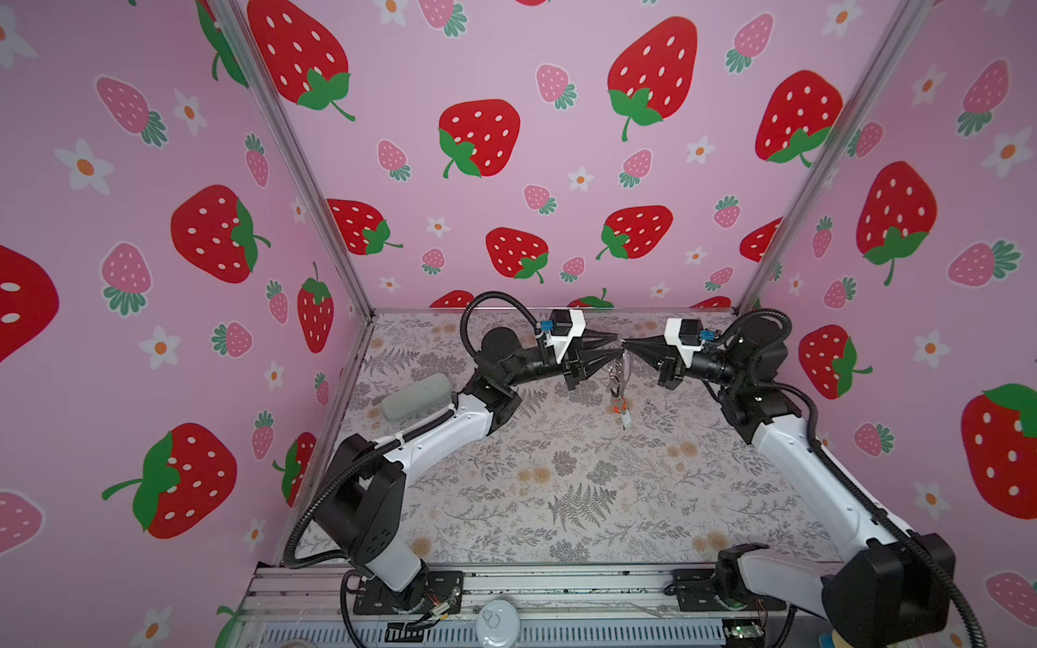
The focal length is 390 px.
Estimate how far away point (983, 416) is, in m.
0.596
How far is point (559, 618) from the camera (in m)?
0.733
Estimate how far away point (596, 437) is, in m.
0.969
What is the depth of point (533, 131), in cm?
87.5
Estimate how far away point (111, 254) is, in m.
0.518
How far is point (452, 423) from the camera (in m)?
0.553
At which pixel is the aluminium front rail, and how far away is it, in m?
(280, 592), 0.769 m
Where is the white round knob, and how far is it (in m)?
(498, 622), 0.677 m
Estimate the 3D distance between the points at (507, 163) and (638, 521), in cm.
86.1
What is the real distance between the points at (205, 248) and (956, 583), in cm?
108.8
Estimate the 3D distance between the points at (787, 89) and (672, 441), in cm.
79.3
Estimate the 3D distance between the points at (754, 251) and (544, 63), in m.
0.753
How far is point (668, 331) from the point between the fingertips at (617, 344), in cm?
10.8
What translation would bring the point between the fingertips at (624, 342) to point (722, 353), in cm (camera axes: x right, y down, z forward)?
14.2, 1.9, -5.0
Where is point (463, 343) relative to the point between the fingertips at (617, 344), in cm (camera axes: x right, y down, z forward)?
-24.0, 0.0, -9.5
